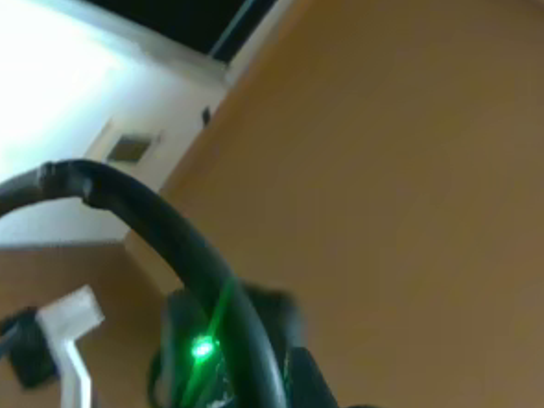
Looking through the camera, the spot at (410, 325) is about 92.1 cm away.
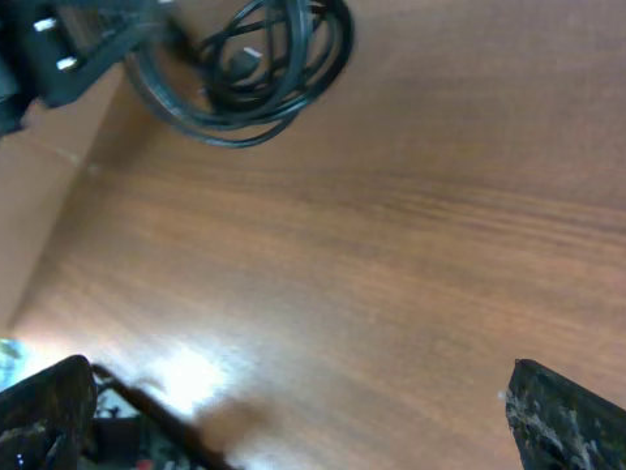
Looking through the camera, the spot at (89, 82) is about 23.6 cm away.
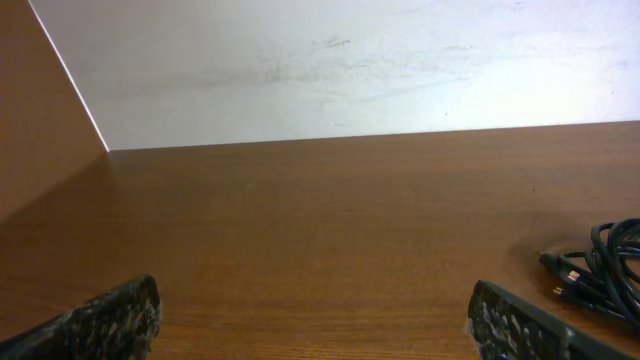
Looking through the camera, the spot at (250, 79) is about 59.0 cm away.
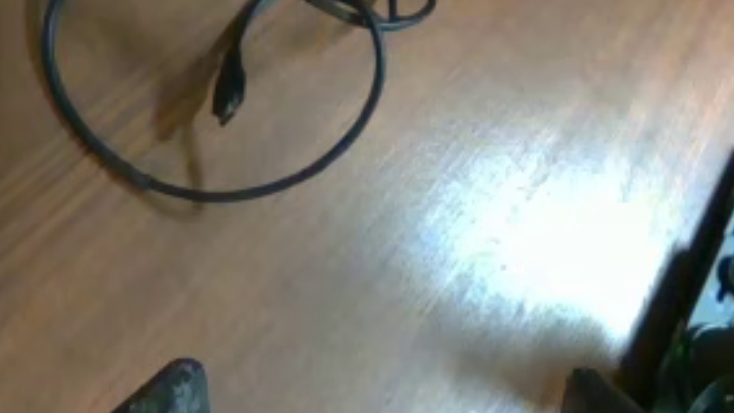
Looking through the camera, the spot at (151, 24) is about 46.1 cm away.
